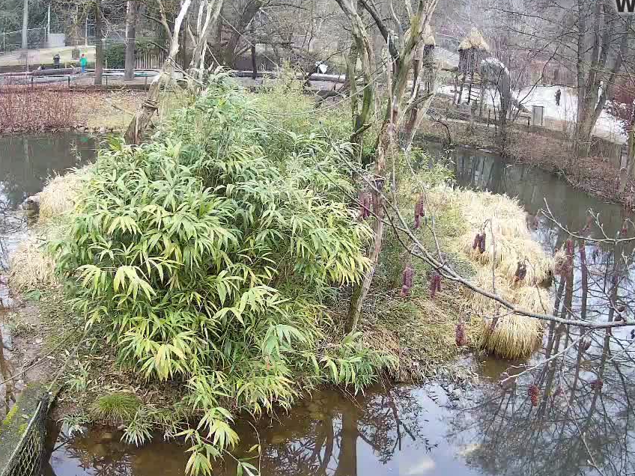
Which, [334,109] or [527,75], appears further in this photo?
[527,75]

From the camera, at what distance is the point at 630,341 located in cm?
340

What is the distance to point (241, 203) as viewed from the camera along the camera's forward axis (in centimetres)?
547

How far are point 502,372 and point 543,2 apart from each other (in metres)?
12.7

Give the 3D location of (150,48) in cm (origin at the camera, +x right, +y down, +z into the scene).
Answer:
(-576, -654, 2386)

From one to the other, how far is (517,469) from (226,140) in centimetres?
347

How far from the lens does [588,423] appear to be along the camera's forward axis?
623cm

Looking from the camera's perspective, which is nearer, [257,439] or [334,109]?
[257,439]

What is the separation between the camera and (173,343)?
5.00 m

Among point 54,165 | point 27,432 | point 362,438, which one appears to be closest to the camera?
point 27,432

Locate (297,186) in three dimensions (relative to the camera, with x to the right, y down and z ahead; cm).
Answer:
(-16, -42, 575)

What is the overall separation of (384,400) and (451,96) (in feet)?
52.2

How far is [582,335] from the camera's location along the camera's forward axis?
3.20 meters

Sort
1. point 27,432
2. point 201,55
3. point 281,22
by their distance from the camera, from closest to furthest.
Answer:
point 27,432 < point 201,55 < point 281,22

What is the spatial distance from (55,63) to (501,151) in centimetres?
1512

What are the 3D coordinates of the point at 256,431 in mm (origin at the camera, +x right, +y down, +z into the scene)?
(-486, 1536, 5574)

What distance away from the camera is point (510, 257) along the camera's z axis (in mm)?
8586

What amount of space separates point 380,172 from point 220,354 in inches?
80.3

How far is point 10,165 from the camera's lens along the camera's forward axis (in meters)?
13.8

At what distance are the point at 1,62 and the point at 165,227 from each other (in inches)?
889

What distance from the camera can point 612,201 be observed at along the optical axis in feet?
42.5

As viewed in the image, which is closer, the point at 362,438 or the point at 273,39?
the point at 362,438

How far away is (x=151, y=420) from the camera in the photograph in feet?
17.5
